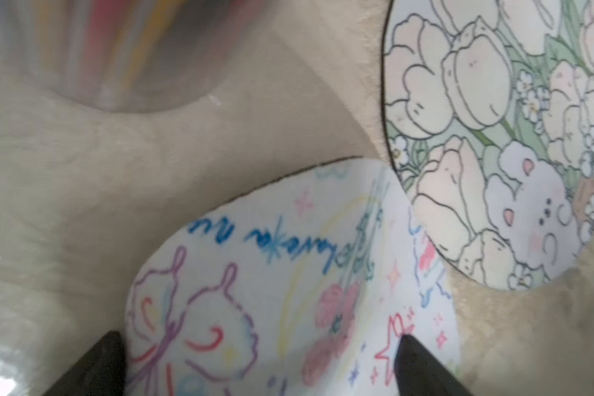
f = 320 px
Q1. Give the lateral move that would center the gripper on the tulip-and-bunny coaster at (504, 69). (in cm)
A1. 10.9 centimeters to the right

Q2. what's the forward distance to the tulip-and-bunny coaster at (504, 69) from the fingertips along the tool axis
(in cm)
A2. 8.9 centimeters

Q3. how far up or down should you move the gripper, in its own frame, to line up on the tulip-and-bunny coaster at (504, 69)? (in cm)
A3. 6.0 centimeters up

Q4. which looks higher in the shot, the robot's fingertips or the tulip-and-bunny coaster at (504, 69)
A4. the tulip-and-bunny coaster at (504, 69)

